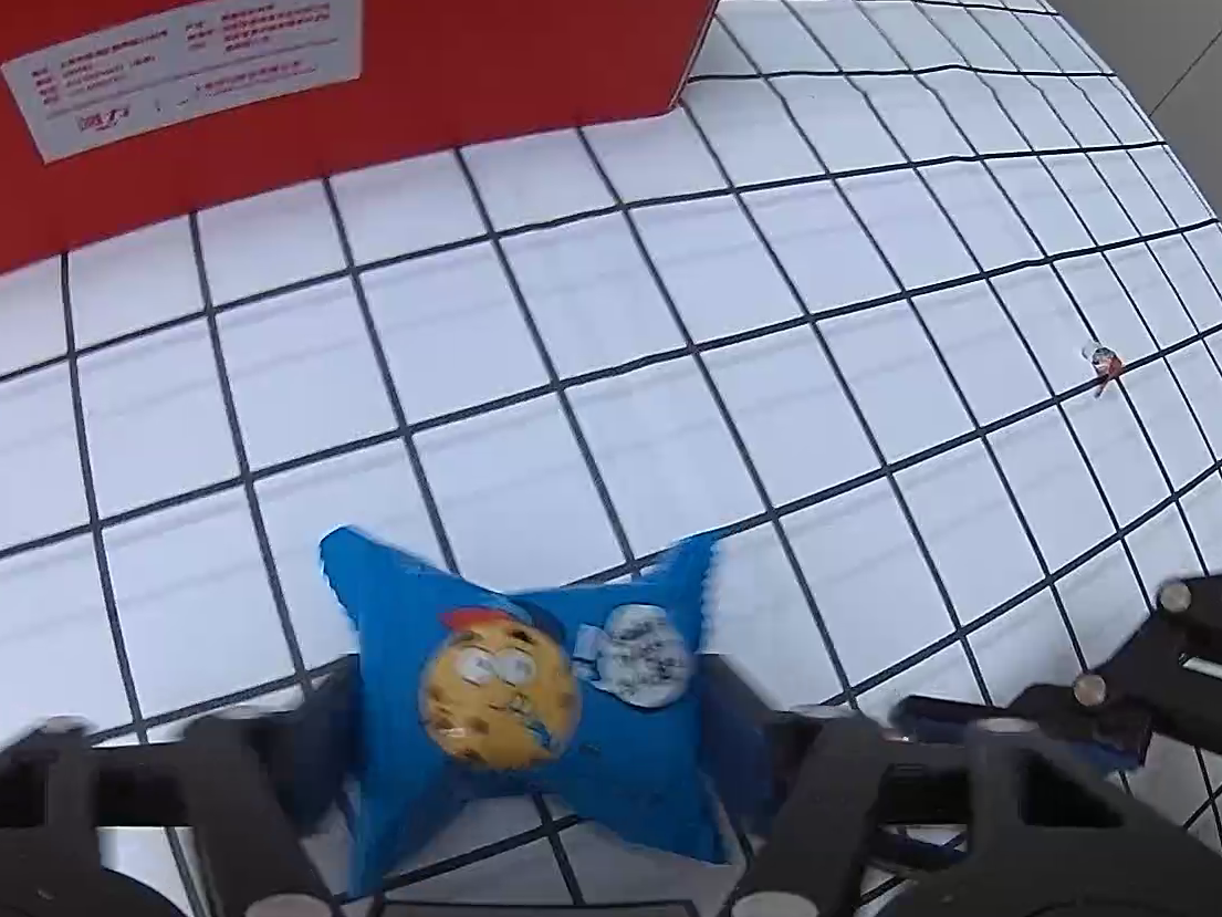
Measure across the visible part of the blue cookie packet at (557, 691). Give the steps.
Physical span ≈ 5.4 cm
Edge pixels: (362, 710), (697, 679)
Apparent span = √((697 − 362)² + (710 − 679)²) = 336 px
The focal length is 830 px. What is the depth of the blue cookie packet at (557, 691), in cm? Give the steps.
Distance from the camera = focal length × physical span / apparent span = 830 × 5.4 / 336 = 13.3 cm
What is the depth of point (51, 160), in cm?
15.8
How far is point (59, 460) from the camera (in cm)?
17.1
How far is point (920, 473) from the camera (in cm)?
19.8
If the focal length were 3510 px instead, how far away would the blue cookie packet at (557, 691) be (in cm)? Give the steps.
Distance from the camera = focal length × physical span / apparent span = 3510 × 5.4 / 336 = 56.4 cm
